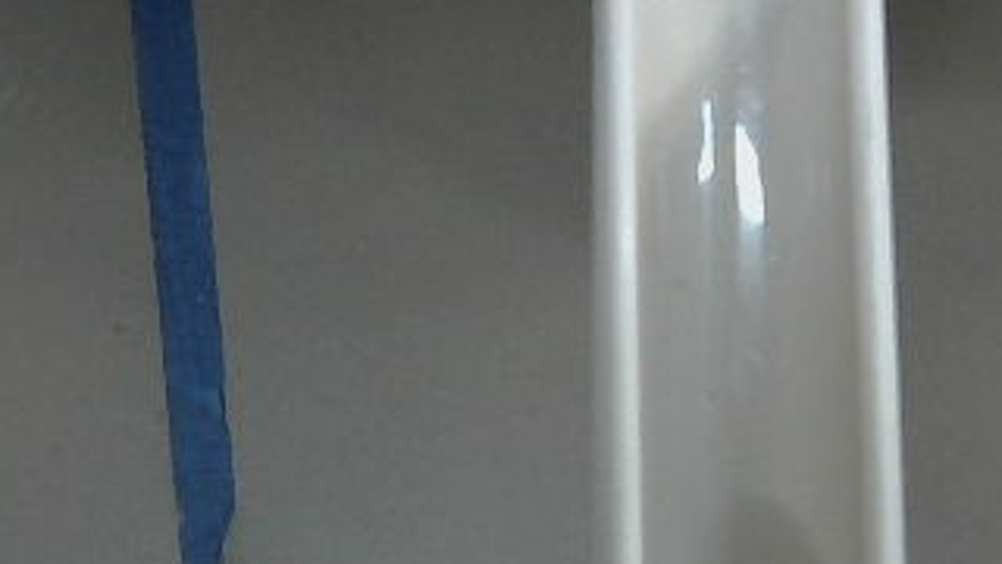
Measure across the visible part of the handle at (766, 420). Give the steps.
True size ≈ 3.0 cm
Opposite edges: (598, 423), (895, 419)
Apparent size = √((895 − 598)² + (423 − 419)²) = 297 px
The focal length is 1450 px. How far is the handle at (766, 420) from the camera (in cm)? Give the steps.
Distance = focal length × true size ÷ apparent size = 1450 × 3.0 ÷ 297 = 14.6 cm
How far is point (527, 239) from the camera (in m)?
0.240
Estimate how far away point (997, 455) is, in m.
0.241
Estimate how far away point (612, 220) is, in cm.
14.4
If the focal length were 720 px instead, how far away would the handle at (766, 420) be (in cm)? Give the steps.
Distance = focal length × true size ÷ apparent size = 720 × 3.0 ÷ 297 = 7.3 cm
